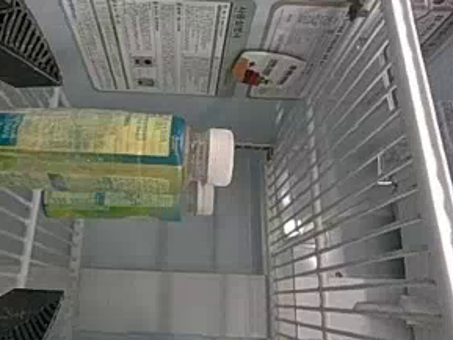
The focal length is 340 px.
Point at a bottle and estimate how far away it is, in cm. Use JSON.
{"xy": [50, 149], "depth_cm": 21.5}
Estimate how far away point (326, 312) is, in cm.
30.2
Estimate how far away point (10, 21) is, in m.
0.137
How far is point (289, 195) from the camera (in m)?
0.425
